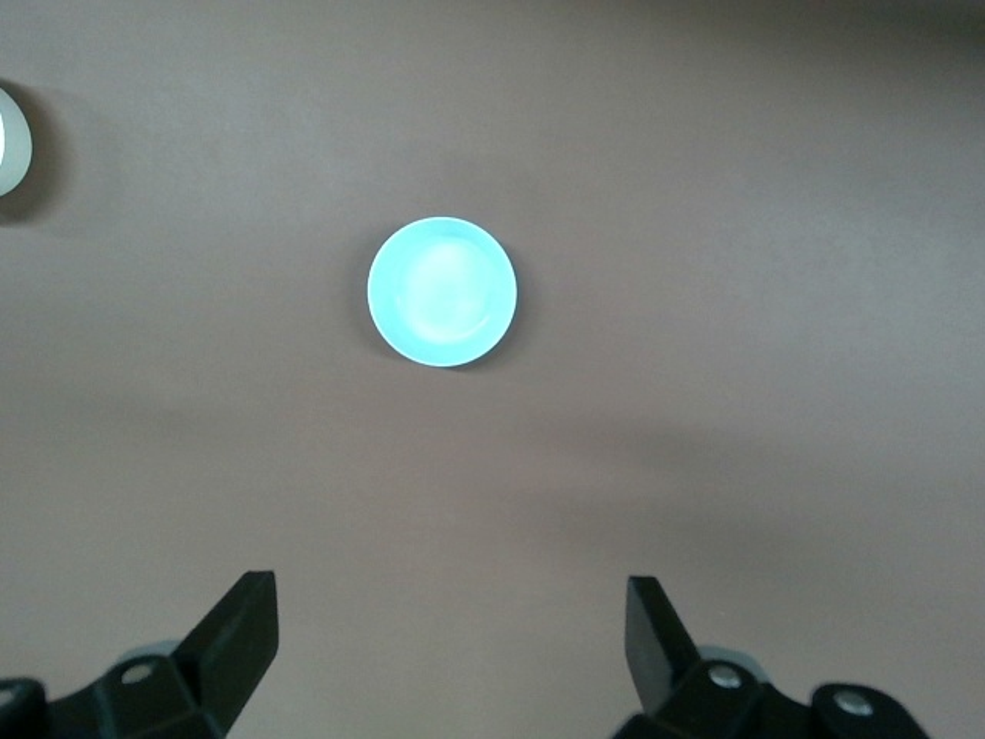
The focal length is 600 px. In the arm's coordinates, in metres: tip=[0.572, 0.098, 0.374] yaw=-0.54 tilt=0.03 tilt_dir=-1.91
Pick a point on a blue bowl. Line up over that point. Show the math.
Blue bowl: at (442, 293)
Where the gripper would land: (477, 378)
Offset right in the image ≈ -0.028 m
Offset up in the image ≈ 0.076 m
Image right, in the arm's axes = (cos(yaw), sin(yaw)) = (cos(-0.54), sin(-0.54)) = (0.858, -0.514)
Image up, in the arm's axes = (-sin(yaw), cos(yaw)) = (0.514, 0.858)
Move = offset right * image right + offset up * image up = -0.028 * (0.858, -0.514) + 0.076 * (0.514, 0.858) = (0.015, 0.080) m
Target = tip + move = (0.572, 0.098) + (0.015, 0.080) = (0.587, 0.178) m
Length of the move = sqrt(0.015^2 + 0.080^2) = 0.081 m
Lined up to begin with (within 0.02 m)? 0.081 >= 0.02, so no
